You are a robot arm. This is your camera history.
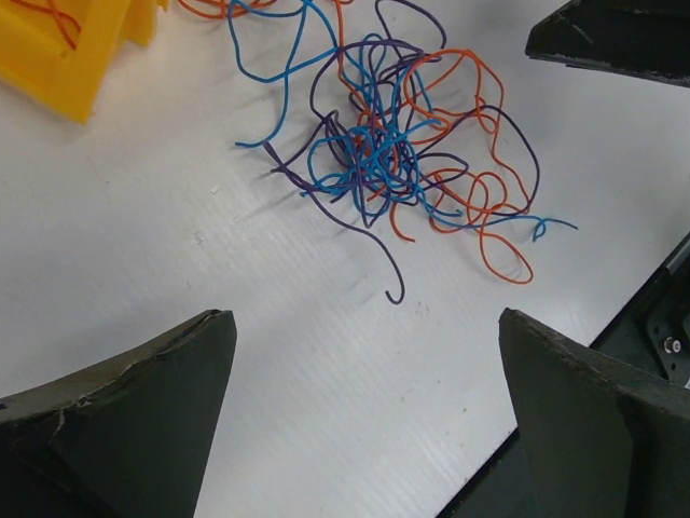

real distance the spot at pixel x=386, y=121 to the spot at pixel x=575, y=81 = 172 millimeters
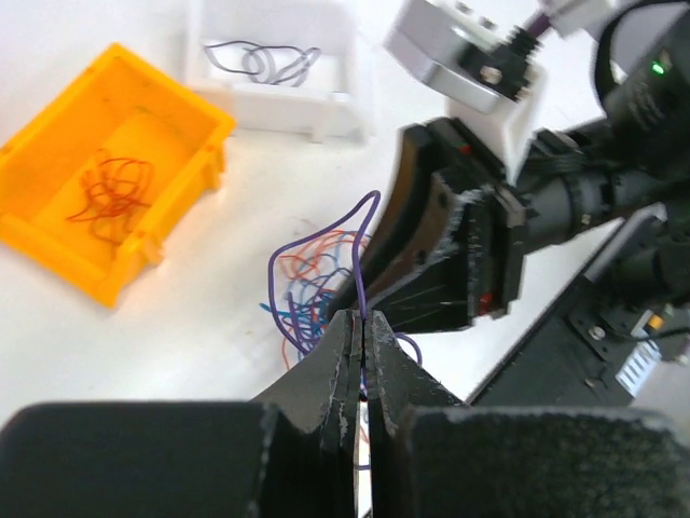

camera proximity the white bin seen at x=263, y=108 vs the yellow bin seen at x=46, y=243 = The yellow bin
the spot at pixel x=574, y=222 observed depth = 225 millimeters
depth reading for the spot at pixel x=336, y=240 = 465 millimeters
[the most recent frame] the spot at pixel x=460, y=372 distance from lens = 454 millimeters
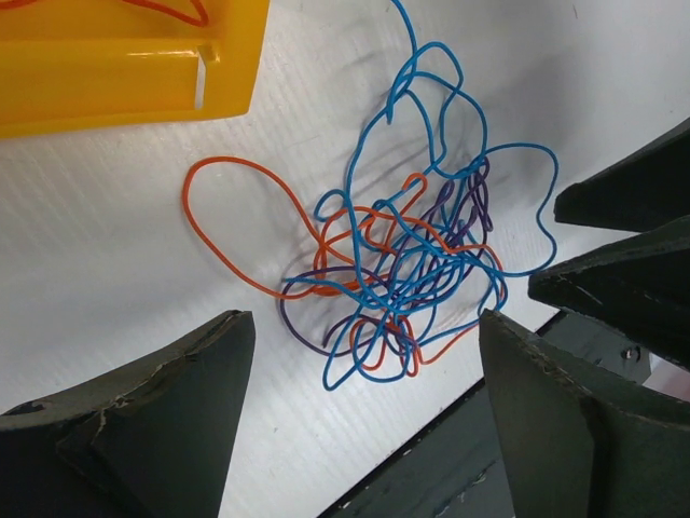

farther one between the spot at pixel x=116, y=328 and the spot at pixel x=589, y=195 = The spot at pixel x=589, y=195
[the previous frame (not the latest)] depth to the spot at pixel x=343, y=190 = 481 millimeters
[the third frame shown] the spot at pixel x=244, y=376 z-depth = 141 millimeters
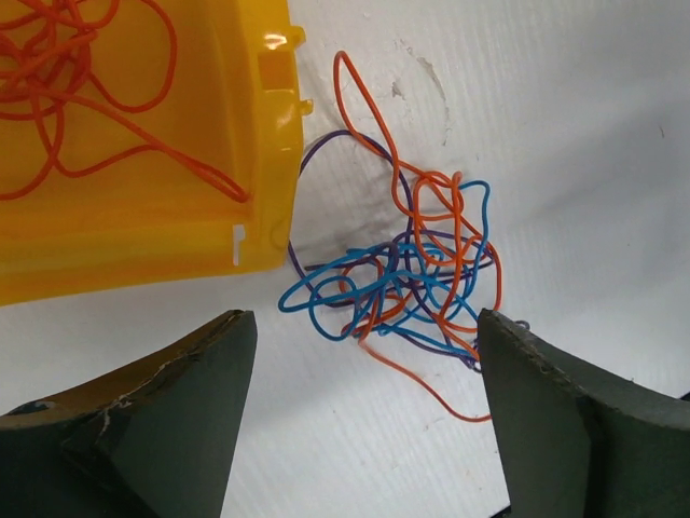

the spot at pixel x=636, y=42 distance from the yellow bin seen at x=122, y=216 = 224 millimeters
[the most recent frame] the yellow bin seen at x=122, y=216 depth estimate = 134 millimeters
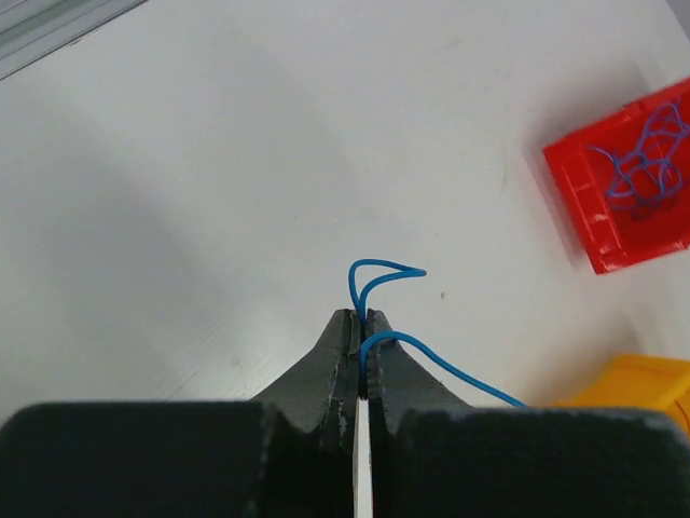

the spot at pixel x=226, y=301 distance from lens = 318 millimeters
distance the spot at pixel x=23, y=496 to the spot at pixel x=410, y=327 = 337 millimeters
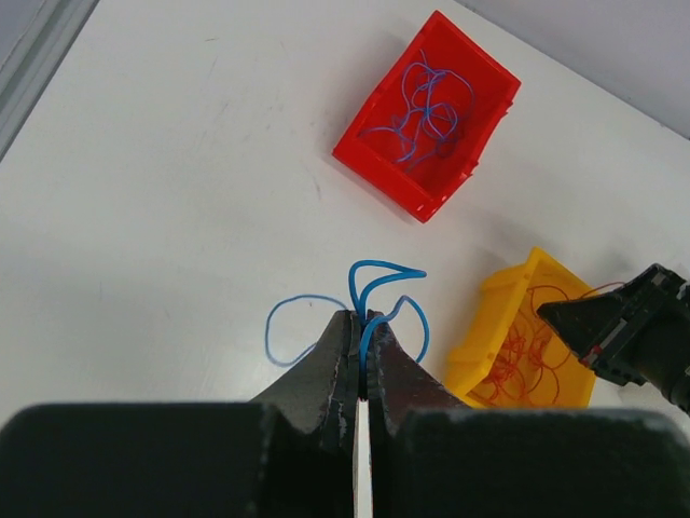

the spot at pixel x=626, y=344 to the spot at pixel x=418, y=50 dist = 349 millimeters
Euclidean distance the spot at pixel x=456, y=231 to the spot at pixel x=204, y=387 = 310 millimeters
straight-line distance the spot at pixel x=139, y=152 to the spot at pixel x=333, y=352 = 412 millimeters
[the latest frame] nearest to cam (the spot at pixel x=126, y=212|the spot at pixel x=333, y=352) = The spot at pixel x=333, y=352
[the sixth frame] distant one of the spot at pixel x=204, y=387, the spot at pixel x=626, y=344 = The spot at pixel x=204, y=387
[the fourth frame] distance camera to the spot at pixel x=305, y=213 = 183 millimeters
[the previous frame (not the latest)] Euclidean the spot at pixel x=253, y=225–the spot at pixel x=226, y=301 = 56 millimeters
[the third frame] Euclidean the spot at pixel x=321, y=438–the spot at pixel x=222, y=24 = 188 millimeters
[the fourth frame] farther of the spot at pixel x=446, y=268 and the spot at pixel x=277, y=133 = The spot at pixel x=446, y=268
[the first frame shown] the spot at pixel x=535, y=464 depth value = 113 millimeters
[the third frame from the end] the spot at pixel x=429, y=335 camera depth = 213 millimeters
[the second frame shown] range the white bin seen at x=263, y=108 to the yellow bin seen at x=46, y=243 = 211 millimeters
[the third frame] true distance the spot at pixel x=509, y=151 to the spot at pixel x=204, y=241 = 162 millimeters
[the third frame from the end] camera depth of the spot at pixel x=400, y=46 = 177 millimeters
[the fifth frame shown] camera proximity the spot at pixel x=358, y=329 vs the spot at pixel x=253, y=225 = The spot at pixel x=358, y=329
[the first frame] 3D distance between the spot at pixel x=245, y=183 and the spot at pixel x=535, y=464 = 194 millimeters
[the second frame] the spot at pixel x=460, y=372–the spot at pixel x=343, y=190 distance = 217 millimeters
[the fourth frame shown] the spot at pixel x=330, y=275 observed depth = 192 millimeters
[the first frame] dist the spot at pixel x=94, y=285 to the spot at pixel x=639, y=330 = 394 millimeters
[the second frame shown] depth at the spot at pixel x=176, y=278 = 424 millimeters
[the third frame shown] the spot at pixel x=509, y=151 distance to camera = 243 millimeters
